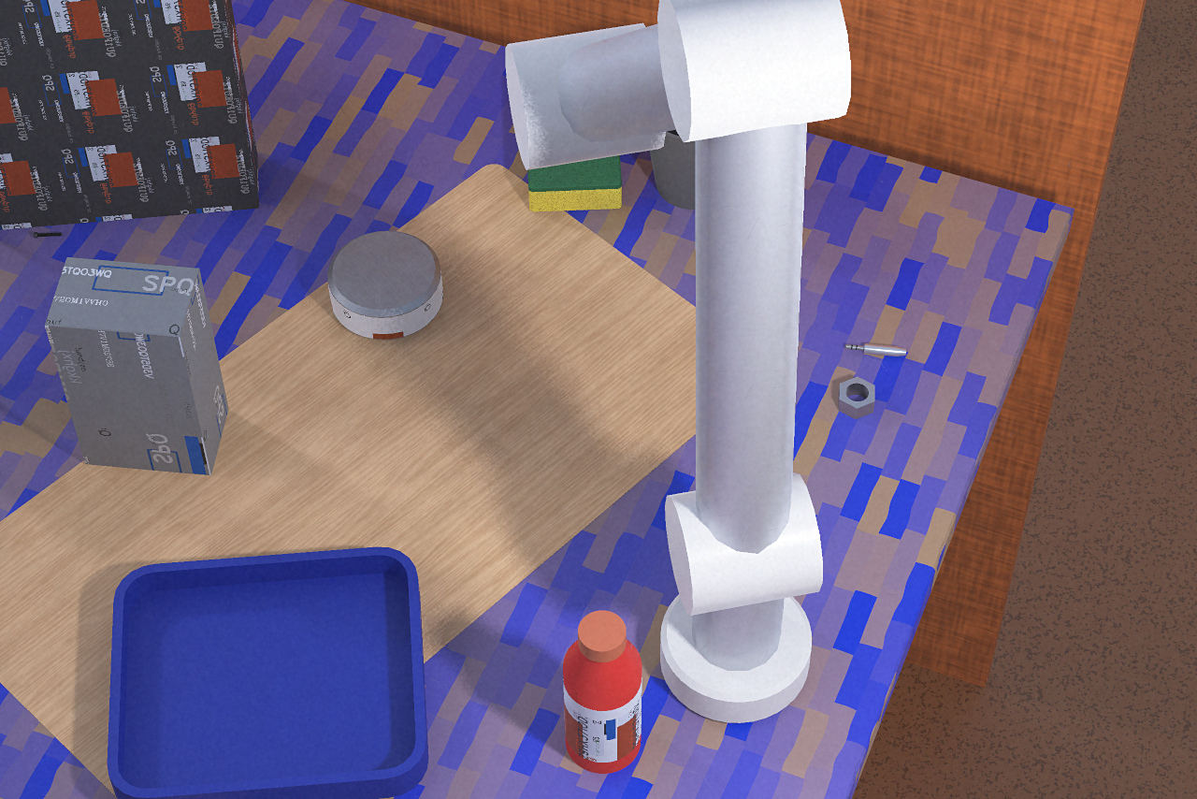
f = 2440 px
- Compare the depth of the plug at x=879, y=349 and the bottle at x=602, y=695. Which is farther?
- the plug
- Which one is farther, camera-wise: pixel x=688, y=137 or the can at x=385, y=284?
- the can at x=385, y=284
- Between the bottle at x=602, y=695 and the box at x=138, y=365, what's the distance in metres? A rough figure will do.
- 0.4 metres
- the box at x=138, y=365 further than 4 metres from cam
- no
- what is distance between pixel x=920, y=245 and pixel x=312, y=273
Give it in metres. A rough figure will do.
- 0.5 metres
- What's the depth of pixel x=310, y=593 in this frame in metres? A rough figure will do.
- 1.7 metres
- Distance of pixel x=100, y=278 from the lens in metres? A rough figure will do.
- 1.7 metres
